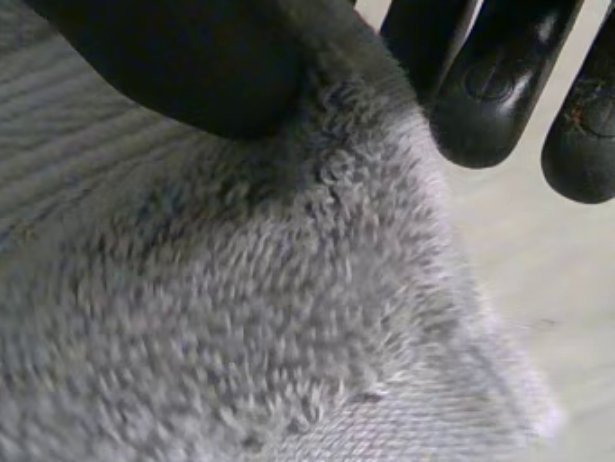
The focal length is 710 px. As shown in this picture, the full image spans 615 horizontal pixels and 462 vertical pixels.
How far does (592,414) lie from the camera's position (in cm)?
54.0

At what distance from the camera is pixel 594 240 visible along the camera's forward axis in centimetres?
52.7

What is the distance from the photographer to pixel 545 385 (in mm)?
541

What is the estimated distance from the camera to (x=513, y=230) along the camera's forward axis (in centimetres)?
53.5

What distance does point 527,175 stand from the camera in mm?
530

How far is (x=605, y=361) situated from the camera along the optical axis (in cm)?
53.5

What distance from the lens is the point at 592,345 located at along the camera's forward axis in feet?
1.755

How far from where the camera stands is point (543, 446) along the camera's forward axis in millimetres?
546
